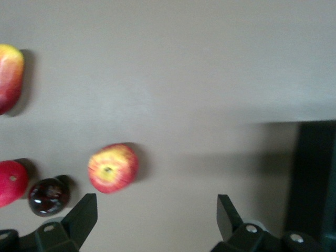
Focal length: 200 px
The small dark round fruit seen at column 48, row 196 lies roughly 234 mm from the fingertips.
